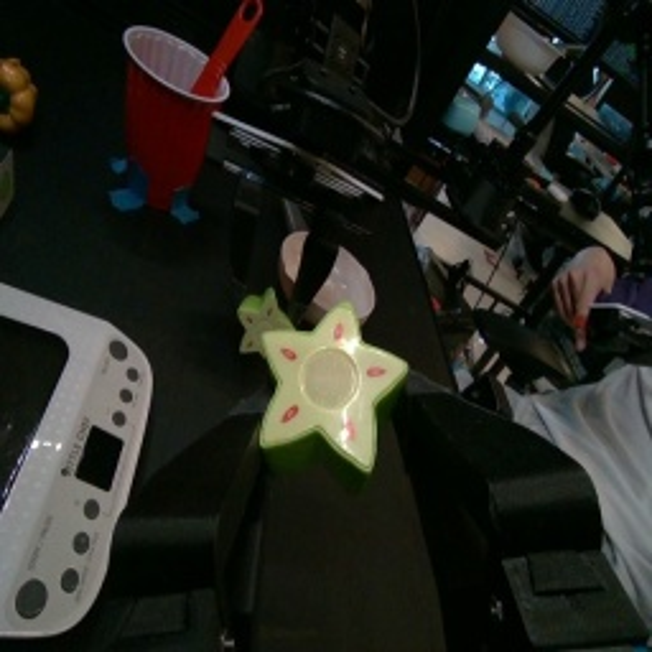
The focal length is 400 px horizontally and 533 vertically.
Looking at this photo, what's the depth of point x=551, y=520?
About 7 centimetres from the camera.
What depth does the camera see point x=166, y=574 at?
Roughly 7 centimetres from the viewpoint.
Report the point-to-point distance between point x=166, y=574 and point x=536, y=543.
roughly 7 centimetres
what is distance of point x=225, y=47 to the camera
Depth: 45 centimetres.
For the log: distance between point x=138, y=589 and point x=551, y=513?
The distance is about 7 centimetres.
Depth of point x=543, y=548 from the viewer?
The camera is 7 centimetres from point x=543, y=548.
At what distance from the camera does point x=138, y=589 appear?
7 centimetres or so.
